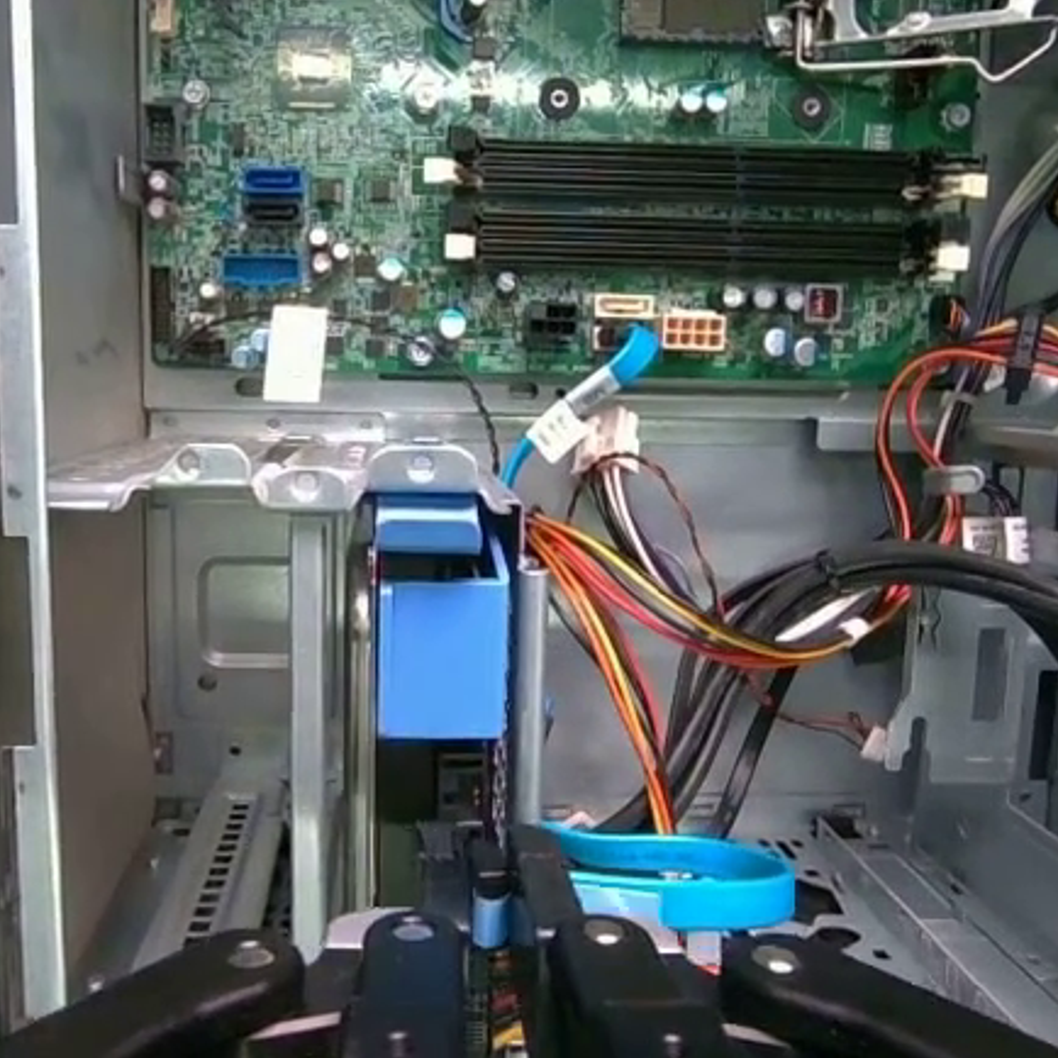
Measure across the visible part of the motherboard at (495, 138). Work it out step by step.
Actual span ~ 24.1 cm
Opposite edges: (145, 138), (971, 138)
Span in pixels = 971 - 145 = 826 px
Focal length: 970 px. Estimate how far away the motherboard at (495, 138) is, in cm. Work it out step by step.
Depth = focal length * actual span / span in pixels = 970 * 24.1 / 826 = 28.3 cm
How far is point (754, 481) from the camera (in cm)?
30.6
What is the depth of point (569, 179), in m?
0.275
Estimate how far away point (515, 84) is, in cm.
27.7
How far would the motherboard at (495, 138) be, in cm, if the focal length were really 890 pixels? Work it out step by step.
Depth = focal length * actual span / span in pixels = 890 * 24.1 / 826 = 26.0 cm
